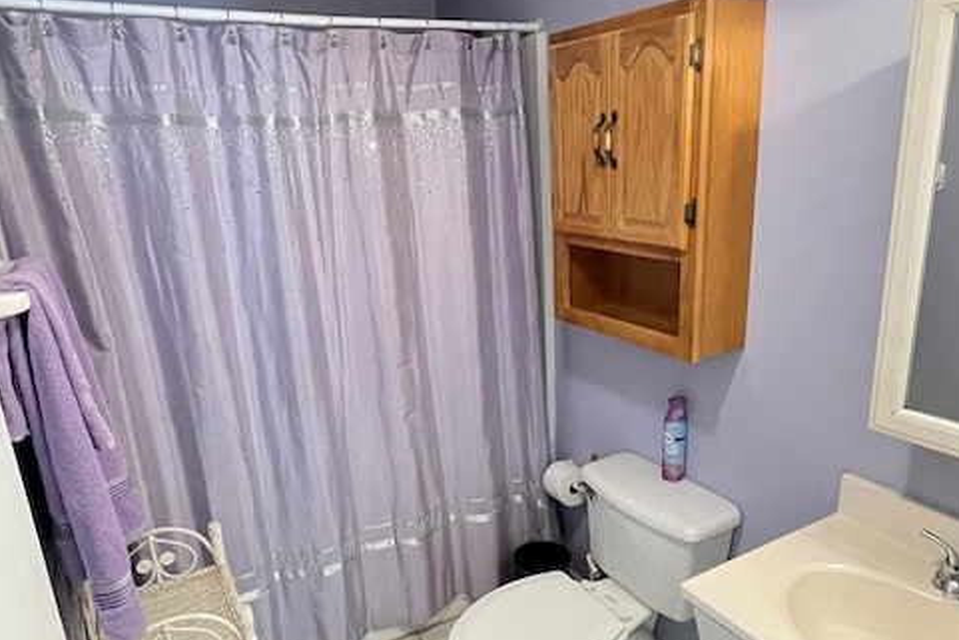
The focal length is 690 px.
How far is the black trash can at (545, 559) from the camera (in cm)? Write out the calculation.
Edge pixels: (511, 561), (571, 555)
Real size ≈ 20.2 cm
Size in pixels = √((571 − 511)² + (561 − 555)²) = 60 px
Distance = focal length × real size ÷ size in pixels = 690 × 20.2 ÷ 60 = 232.3 cm
